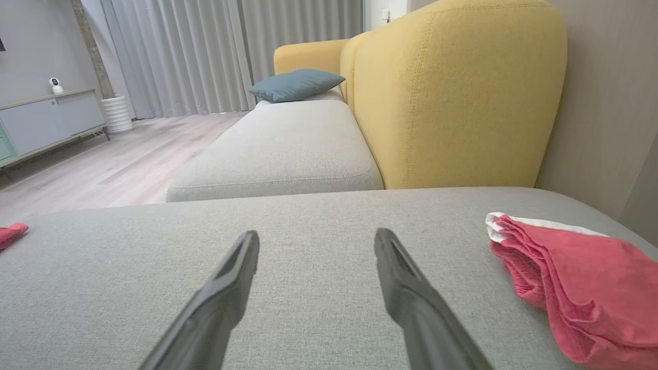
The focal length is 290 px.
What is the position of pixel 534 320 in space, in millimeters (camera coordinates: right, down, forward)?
(183, 120, 248)

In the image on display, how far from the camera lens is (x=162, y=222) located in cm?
44.3

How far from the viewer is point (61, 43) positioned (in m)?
2.697

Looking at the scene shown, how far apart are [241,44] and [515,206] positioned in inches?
148.96

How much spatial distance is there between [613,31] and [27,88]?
11.864 ft

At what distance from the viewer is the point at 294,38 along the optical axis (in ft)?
11.729

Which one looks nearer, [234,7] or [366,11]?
[366,11]

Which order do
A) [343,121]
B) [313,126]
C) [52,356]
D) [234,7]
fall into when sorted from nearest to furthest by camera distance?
1. [52,356]
2. [313,126]
3. [343,121]
4. [234,7]

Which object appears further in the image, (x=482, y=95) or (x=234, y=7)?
(x=234, y=7)

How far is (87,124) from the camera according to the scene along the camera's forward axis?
256.2 centimetres

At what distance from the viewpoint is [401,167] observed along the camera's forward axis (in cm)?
65.8

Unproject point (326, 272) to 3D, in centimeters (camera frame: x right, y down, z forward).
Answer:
(-0.3, 9.7, 30.9)

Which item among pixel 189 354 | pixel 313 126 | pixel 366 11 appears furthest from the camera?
pixel 366 11

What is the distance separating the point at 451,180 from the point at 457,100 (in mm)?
160

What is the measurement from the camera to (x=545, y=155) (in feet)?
2.071

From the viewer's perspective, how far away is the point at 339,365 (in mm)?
217

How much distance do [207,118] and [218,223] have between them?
3.486 meters

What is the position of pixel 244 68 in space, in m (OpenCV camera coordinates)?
(-1.055, -1.434, 3.651)

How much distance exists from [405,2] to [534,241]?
6.206 feet

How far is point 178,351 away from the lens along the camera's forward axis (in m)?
0.057

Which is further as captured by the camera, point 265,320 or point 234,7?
point 234,7

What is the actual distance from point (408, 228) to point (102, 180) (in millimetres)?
2083

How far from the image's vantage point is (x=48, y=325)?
0.258 metres
